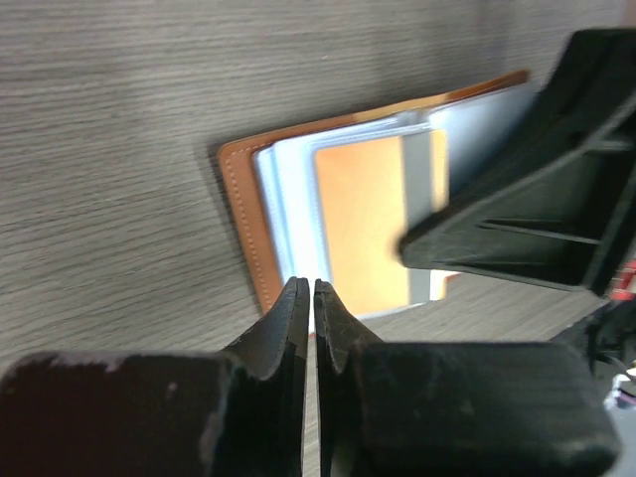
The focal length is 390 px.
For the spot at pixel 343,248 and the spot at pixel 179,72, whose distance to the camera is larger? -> The spot at pixel 343,248
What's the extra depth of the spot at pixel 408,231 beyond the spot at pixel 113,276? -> Roughly 25 millimeters
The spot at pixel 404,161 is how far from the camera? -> Roughly 160 millimeters
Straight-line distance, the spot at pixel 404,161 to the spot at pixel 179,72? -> Roughly 94 millimeters
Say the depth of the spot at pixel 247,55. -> Roughly 156 millimeters
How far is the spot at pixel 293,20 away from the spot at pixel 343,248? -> Roughly 99 millimeters
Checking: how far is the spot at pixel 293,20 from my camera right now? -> Roughly 162 millimeters
